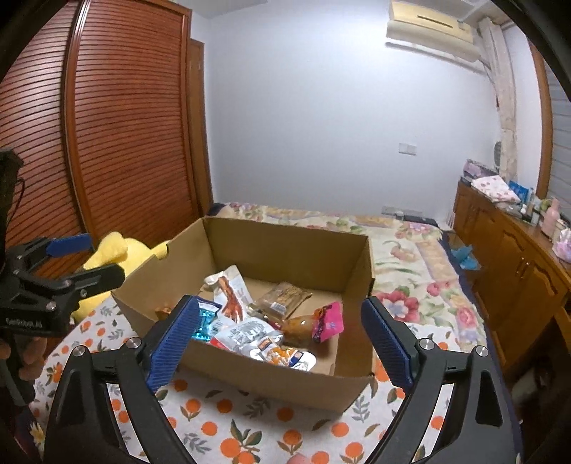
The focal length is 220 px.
<question>So how far away from us is the open cardboard box located at <271, 385> in this picture (mm)?</question>
<answer>180 mm</answer>
<question>What's the depth of the slatted wardrobe located at <106, 125> in this frame (mm)?</question>
<answer>582 mm</answer>
<question>Which is nearer to the camera, would you say: the pink packet located at <329, 321> or the yellow plush toy located at <114, 257>?</question>
<answer>The pink packet</answer>
<question>Along the viewing direction, how far away is the white pouch located at <246, 333> (mm)?</question>
<answer>277 mm</answer>
<question>What is the range offset of the surface at <253, 53> behind the brown bar located at <285, 298> (mm)?</question>
<answer>1185 mm</answer>
